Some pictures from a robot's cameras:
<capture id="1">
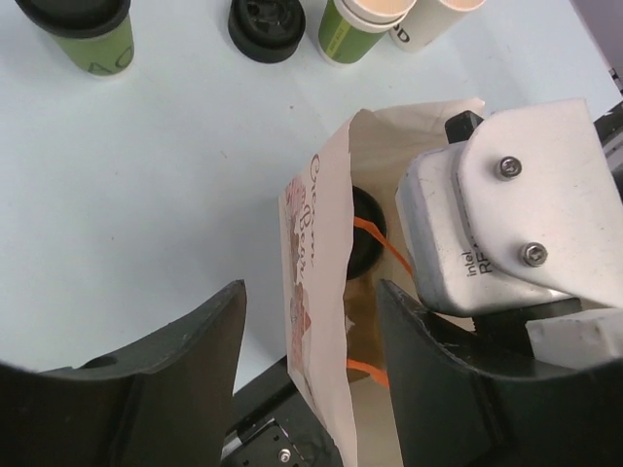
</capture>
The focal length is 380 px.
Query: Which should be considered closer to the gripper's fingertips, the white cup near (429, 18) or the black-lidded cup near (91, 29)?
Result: the black-lidded cup
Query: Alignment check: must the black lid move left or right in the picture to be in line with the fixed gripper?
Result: right
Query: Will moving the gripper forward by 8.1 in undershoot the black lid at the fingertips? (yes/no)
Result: yes
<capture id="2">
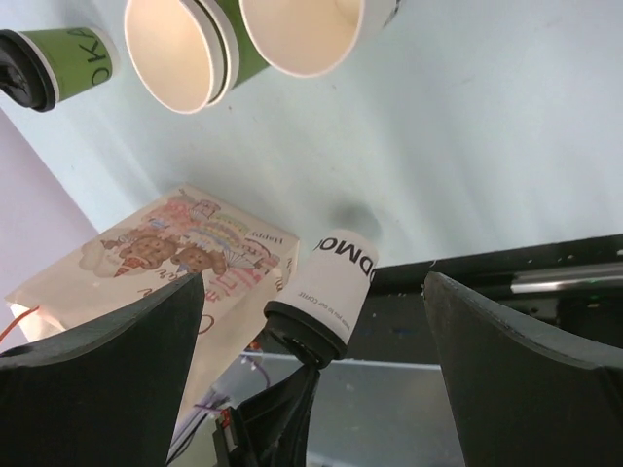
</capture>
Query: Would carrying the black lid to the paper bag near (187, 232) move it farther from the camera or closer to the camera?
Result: farther
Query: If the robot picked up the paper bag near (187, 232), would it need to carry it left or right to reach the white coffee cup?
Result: right
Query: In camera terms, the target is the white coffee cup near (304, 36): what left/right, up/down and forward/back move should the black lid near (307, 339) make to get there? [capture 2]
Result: 0.1 in left, 9.2 in up and 2.6 in back
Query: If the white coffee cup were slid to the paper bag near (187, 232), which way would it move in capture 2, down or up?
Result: down
